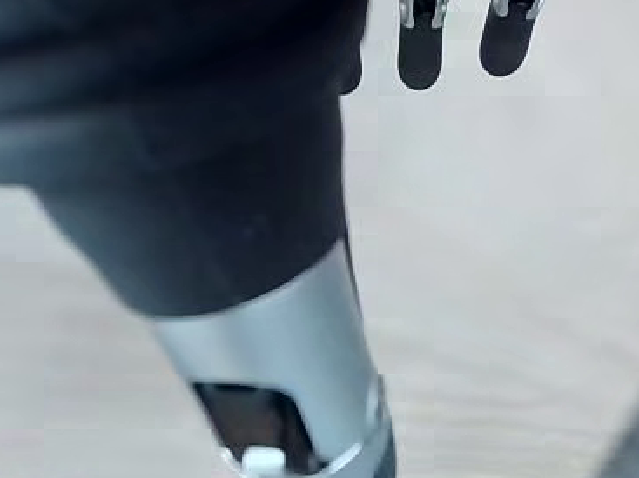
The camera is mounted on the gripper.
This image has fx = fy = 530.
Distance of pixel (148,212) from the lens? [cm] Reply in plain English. Pixel (148,212) lies at roughly 5.2 cm from the camera.
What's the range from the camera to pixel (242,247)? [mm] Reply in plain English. Looking through the camera, pixel (242,247) is about 55 mm away.
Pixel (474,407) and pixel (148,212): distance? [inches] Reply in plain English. The distance from pixel (474,407) to pixel (148,212) is 16.3 in.
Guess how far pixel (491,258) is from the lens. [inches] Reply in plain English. The camera sees pixel (491,258) at a depth of 14.0 in.
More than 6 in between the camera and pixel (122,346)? yes
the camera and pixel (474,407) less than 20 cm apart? no
